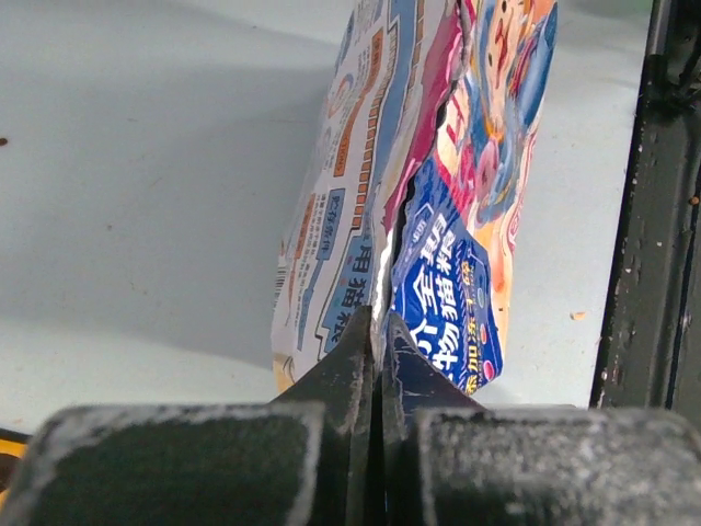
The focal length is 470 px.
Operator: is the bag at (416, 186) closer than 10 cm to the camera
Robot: no
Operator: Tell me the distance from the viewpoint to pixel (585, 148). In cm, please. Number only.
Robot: 42.5
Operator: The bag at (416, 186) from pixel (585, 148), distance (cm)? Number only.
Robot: 35.9
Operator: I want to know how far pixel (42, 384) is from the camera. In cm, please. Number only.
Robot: 43.2
